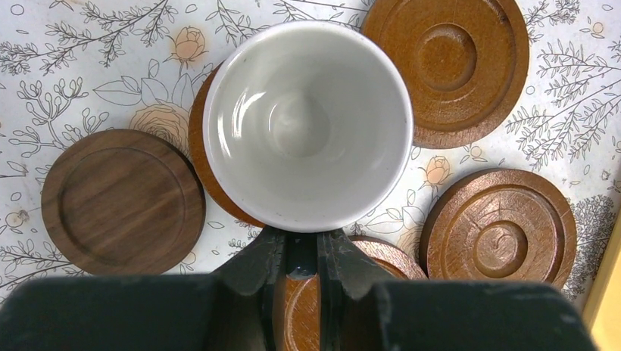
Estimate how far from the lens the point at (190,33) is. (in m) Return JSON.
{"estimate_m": 0.188}
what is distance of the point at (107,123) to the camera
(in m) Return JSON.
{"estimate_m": 0.188}
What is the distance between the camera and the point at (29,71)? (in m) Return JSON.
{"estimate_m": 0.180}
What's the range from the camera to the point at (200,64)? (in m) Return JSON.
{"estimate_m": 0.190}
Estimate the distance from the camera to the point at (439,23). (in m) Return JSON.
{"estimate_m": 0.195}
